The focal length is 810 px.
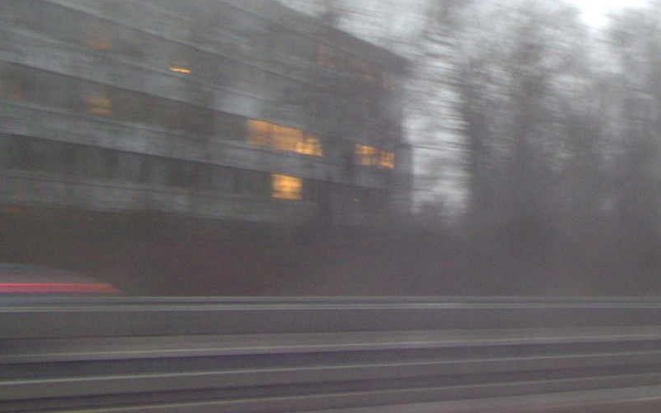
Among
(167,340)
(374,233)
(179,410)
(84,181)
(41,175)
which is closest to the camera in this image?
(179,410)

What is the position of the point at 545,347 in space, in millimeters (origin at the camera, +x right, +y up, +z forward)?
(2001, -1254, 7284)

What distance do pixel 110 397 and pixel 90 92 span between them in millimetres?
21666

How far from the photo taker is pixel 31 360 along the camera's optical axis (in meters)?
5.96

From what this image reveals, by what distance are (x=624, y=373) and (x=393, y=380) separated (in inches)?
96.0

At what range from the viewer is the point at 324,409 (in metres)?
6.15

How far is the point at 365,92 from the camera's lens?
1150 inches

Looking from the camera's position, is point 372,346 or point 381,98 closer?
point 372,346

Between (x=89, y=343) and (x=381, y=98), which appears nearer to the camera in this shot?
(x=89, y=343)

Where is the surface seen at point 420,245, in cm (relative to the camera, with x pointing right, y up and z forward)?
(353, -147, 3130)

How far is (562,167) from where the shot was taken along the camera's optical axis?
95.4 ft

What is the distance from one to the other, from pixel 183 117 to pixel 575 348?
798 inches

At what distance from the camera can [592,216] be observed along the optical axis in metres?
28.0

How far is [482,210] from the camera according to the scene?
3003cm

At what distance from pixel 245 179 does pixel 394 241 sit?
6.18 meters

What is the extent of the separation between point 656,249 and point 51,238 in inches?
1003

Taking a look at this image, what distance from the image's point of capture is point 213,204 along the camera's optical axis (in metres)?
28.6

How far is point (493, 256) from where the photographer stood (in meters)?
32.1

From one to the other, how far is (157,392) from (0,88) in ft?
67.9

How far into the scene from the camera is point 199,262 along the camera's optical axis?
22.9 m

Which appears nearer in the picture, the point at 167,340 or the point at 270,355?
the point at 167,340

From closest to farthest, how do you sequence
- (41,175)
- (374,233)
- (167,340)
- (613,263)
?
(167,340) < (41,175) < (613,263) < (374,233)

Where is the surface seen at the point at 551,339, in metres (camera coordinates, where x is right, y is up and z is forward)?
(2.18, -1.26, 7.74)
